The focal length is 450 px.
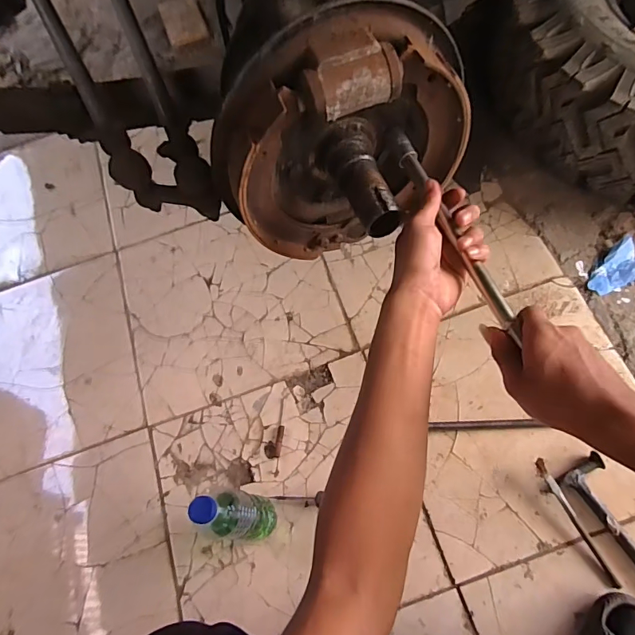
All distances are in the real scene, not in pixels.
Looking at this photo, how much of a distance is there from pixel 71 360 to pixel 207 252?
1.040ft

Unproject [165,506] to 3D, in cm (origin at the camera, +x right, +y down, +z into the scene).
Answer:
(-24.2, 30.5, 71.0)

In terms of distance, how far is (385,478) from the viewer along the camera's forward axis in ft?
1.135

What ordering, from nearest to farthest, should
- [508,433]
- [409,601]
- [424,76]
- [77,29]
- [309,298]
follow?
[424,76] → [409,601] → [508,433] → [309,298] → [77,29]

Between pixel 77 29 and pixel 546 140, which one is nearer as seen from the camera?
pixel 546 140

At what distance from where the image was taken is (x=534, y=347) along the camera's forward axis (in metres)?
0.337

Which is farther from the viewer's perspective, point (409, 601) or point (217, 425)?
point (217, 425)

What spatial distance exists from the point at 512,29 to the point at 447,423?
711 millimetres

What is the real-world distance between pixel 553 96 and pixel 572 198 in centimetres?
19.1

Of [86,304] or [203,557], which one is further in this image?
[86,304]

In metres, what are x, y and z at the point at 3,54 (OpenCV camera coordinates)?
(-0.809, -0.673, 1.296)

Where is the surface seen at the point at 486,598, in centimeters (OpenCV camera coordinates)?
(23.7, 39.6, 57.7)

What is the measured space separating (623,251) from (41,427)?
106.2 cm

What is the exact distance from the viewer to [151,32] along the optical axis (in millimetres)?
1197

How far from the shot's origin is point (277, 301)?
0.854m

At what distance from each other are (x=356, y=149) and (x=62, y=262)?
2.450 feet

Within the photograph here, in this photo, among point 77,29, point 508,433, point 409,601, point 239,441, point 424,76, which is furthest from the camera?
point 77,29

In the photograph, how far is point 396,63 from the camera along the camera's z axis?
15.26 inches

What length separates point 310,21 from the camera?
14.94 inches

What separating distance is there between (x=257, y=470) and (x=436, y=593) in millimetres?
328

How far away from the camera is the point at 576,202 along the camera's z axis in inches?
33.43

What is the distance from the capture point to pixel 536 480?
622 mm

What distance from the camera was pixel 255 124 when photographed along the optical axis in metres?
0.425
